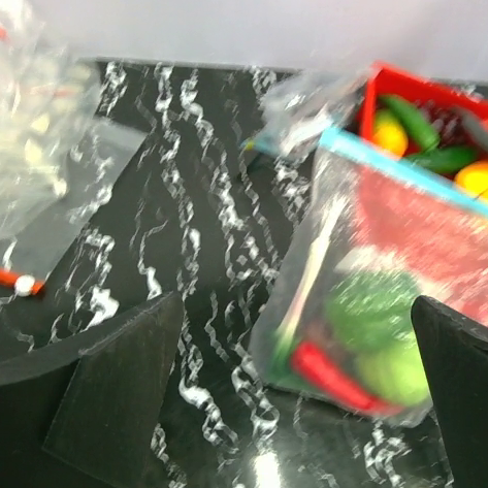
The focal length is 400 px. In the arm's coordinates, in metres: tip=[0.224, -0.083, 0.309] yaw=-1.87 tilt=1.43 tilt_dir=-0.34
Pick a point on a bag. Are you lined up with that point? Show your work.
Bag: at (425, 268)
Going straight down, the gripper lands at: (219, 426)
Error right in the picture ≈ 0.157 m
Error up in the picture ≈ 0.116 m
Picture right, in the arm's axes = (cos(yaw), sin(yaw)) = (cos(-1.87), sin(-1.87)) = (-0.295, -0.956)
Picture up, in the arm's axes = (-sin(yaw), cos(yaw)) = (0.956, -0.295)
Move = error right · picture right + error up · picture up = 0.157 · (-0.295, -0.956) + 0.116 · (0.956, -0.295) = (0.065, -0.184) m
Goal = tip + move = (0.224, -0.083) + (0.065, -0.184) = (0.289, -0.267) m
Distance to move = √(0.065² + (-0.184)²) = 0.195 m
Lined up (within 0.02 m)? 0.195 ≥ 0.02, so no
